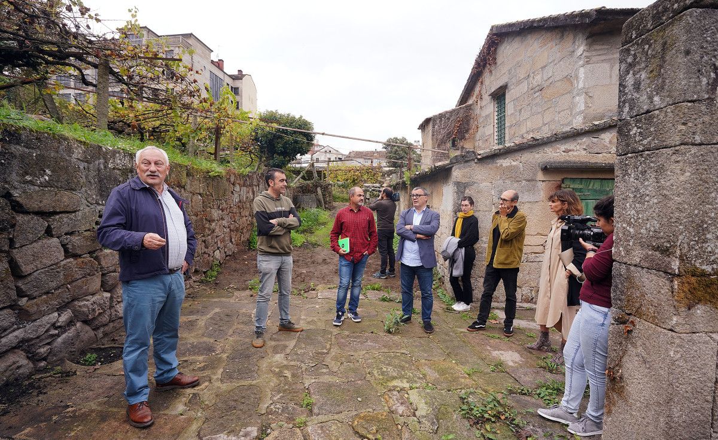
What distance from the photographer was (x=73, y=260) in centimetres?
337

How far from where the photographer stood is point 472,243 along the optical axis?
17.4 ft

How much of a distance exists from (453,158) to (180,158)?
192 inches

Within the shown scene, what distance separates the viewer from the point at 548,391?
311 centimetres

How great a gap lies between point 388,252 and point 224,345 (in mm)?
4311

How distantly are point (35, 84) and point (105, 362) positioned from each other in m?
3.54

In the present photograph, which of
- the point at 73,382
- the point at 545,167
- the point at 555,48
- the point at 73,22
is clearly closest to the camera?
the point at 73,382

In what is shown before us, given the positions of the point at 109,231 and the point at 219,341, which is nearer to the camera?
the point at 109,231

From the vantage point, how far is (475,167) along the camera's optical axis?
5.86 meters

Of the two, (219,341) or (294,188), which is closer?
(219,341)

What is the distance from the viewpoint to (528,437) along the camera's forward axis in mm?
2506

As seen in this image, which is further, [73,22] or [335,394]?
[73,22]

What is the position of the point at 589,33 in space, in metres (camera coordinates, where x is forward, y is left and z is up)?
(6.70, -4.58, 3.70)

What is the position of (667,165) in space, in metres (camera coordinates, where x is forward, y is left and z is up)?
(1.71, -1.57, 0.28)

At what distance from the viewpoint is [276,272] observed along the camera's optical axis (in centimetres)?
405

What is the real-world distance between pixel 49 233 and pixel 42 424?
5.35ft

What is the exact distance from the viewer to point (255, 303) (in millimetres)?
5422

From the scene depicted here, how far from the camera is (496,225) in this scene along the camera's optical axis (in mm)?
4742

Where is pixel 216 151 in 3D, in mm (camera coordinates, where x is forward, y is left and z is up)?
(7852, 3325, 1603)

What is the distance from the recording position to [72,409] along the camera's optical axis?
258cm

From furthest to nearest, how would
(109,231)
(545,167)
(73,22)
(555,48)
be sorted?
1. (555,48)
2. (545,167)
3. (73,22)
4. (109,231)

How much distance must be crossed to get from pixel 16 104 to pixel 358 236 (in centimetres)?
478

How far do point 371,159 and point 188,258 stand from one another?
23.2 meters
